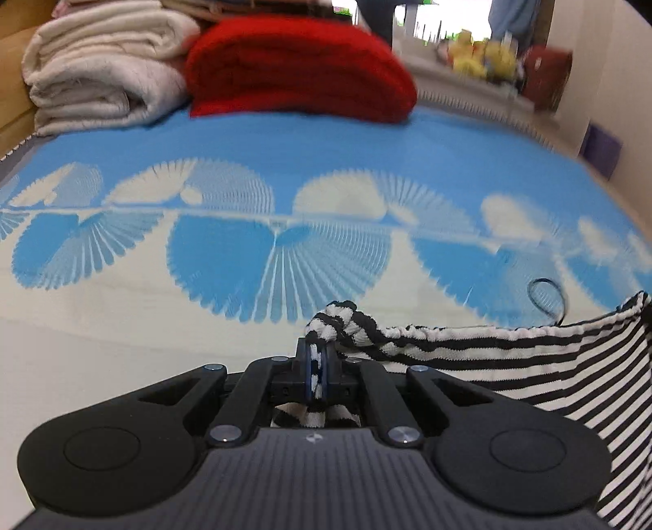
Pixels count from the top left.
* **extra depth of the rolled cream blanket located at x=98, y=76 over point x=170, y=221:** 131 mm
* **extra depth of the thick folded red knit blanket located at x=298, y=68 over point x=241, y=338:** 313 mm
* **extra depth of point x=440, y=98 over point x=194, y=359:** 786 mm
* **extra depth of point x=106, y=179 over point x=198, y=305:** 146 mm
